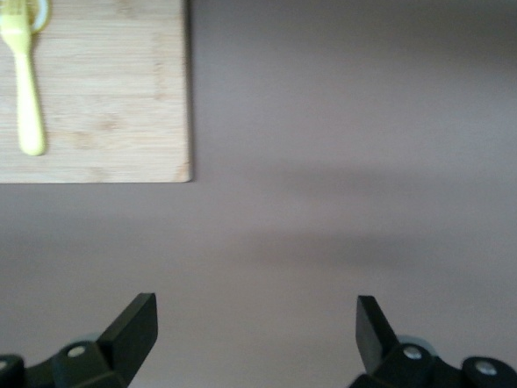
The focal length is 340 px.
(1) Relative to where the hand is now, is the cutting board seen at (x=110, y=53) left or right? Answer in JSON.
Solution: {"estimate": "left"}
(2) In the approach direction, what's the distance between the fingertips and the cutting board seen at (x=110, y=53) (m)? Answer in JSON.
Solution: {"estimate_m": 0.204}
